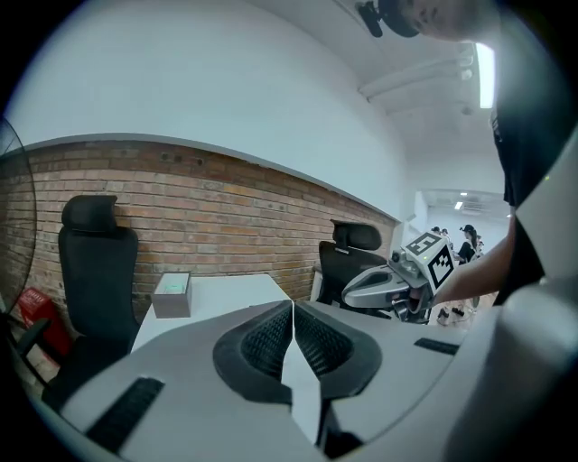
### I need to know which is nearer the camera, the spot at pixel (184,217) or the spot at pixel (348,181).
spot at pixel (184,217)

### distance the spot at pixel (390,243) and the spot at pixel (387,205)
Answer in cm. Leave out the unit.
100.5

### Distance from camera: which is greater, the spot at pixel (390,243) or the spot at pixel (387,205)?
spot at pixel (390,243)

